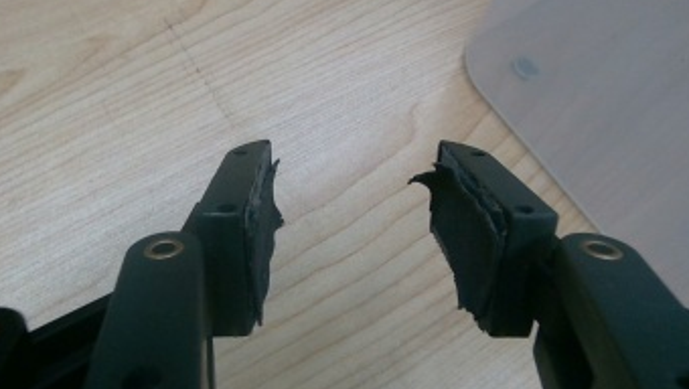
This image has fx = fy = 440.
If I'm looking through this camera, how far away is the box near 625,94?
14.4 cm.
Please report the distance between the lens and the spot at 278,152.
17.3 cm.
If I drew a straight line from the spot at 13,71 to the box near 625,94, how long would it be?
22.8 cm.
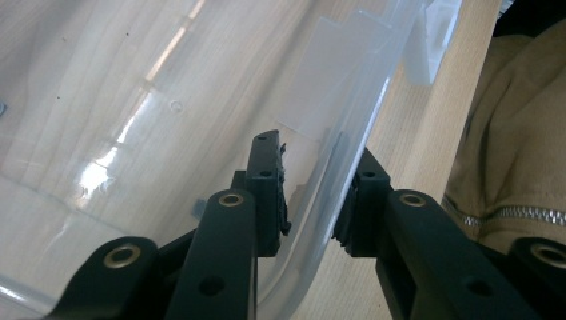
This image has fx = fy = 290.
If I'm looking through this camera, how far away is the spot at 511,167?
17.9 cm.
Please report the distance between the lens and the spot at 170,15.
17.4 cm.
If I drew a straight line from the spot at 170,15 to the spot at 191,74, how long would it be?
4.0 cm.
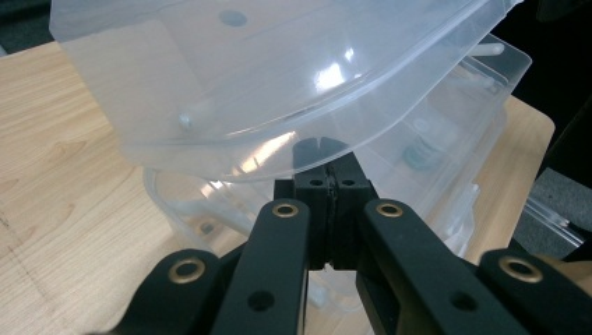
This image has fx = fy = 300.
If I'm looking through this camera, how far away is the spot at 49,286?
24.5 cm.
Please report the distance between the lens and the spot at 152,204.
30.0 cm.
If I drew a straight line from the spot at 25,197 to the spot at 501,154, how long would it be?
56.7 cm.
